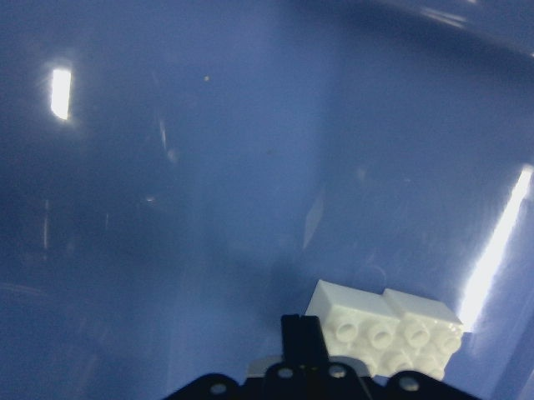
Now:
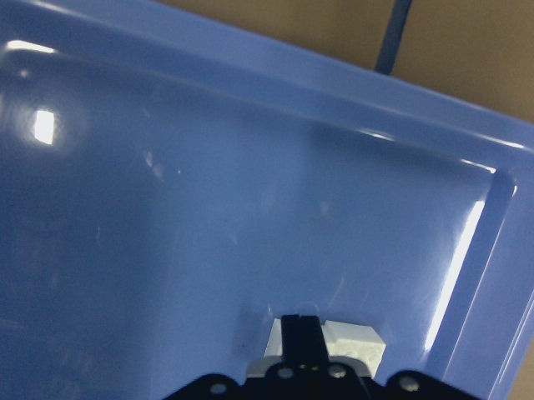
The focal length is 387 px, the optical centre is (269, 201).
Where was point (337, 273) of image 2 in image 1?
[408, 232]
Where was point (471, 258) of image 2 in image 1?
out of view
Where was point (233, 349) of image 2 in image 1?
[269, 321]
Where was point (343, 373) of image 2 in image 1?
on the gripper
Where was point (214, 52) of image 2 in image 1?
out of view
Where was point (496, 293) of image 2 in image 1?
out of view
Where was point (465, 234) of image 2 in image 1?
out of view
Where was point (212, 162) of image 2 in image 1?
[252, 69]
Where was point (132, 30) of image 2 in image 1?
out of view
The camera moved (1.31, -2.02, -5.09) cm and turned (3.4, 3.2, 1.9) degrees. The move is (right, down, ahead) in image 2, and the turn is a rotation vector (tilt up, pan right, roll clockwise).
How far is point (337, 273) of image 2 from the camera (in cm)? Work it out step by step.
In image 1: (408, 232)
Lens distortion: small
With the camera's turn undone = (408, 232) rotated by (-3.4, -3.2, -1.9) degrees = (386, 250)
Disparity in x = 386 - 337 = 49 px
Pixels from centre = 386 - 269 = 117 px
Depth = (focal length × move right - pixels from centre × move ahead) / disparity = (387 × 1.31 - 117 × (-5.09)) / 49 = (506.97 - (-595.53)) / 49 = 1102.5 / 49 = 22.5 cm
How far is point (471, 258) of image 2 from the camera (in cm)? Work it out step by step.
In image 1: out of view, so can't triangulate
Estimated depth ≈ 24.6 cm
